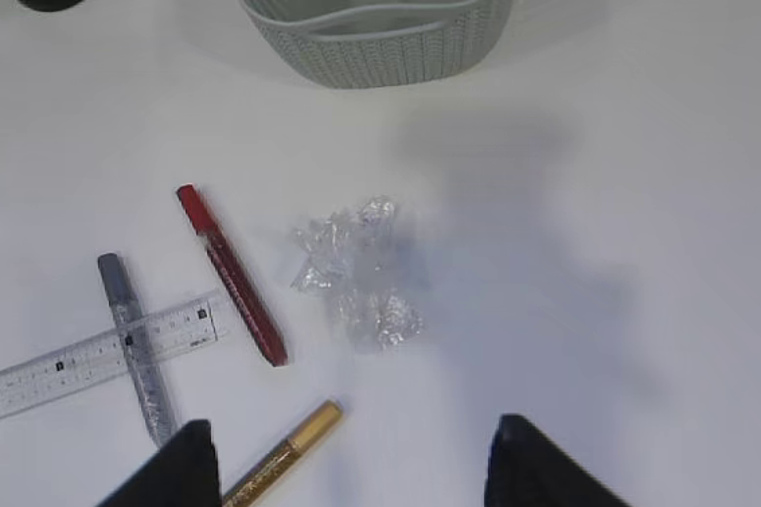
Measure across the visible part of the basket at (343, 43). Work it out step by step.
Real size ≈ 13.0 cm
Edge pixels: (269, 44), (494, 44)
Size in pixels = 494 - 269 = 225 px
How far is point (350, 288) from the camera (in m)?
0.393
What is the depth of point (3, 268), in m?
0.432
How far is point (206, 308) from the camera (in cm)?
38.2
